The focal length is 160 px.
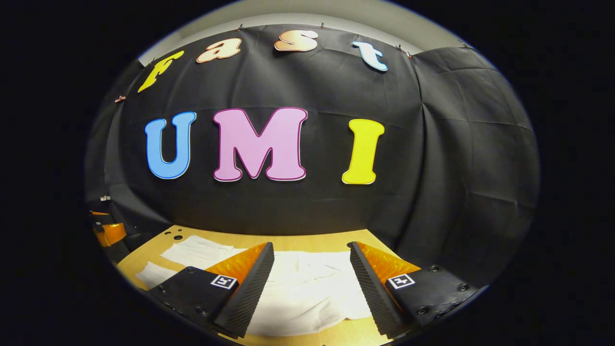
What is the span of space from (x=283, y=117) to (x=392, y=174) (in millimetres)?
590

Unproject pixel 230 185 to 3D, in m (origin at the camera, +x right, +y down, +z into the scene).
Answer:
(-0.315, 0.041, 0.565)

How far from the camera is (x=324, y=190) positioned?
0.641 meters

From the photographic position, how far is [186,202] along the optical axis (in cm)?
54.0

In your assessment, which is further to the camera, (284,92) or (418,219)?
(418,219)

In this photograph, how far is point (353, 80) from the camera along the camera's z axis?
0.533m

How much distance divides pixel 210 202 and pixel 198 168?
17.5cm

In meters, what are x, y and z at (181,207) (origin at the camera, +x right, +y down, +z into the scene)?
(-0.612, 0.166, 0.540)

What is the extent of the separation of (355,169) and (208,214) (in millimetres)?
700

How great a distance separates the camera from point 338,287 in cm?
35.5

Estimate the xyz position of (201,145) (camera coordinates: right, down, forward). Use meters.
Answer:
(-0.426, -0.142, 0.495)

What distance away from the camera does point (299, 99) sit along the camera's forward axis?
20.64 inches

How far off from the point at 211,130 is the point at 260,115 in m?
0.209

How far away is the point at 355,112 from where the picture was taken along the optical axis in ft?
1.886

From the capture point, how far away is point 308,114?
54.7 centimetres

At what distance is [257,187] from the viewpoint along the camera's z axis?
0.586m

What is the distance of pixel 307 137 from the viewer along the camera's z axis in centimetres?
57.0

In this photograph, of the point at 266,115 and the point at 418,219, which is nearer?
the point at 266,115

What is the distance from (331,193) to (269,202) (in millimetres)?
263

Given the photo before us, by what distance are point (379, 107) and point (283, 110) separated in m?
0.429
